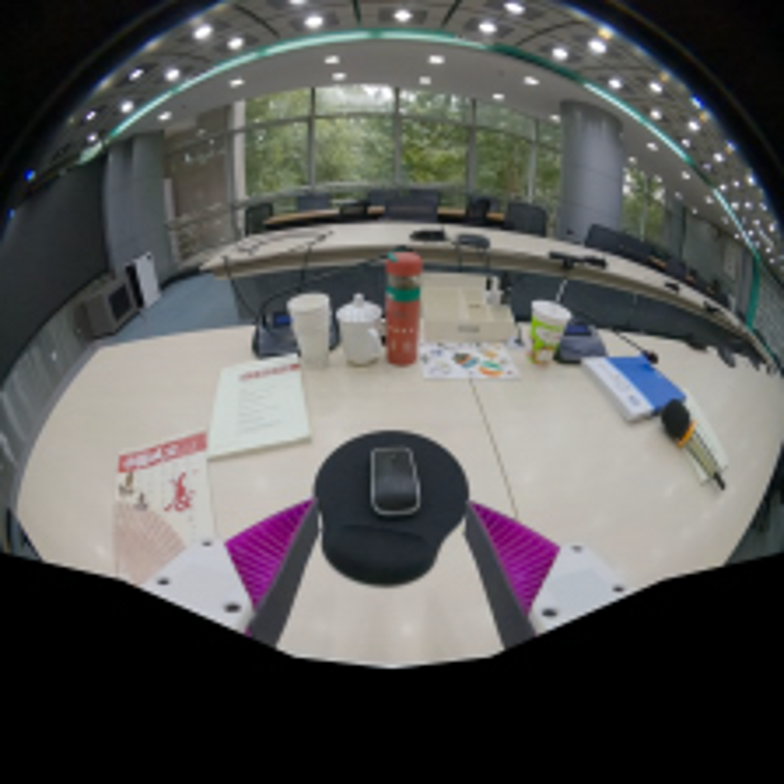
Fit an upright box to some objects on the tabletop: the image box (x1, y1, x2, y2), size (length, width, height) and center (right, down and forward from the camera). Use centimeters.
black mouse pad: [315, 430, 469, 584]; [21.9, 20.3, 1.8]; [-0.4, 14.1, 38.0] cm

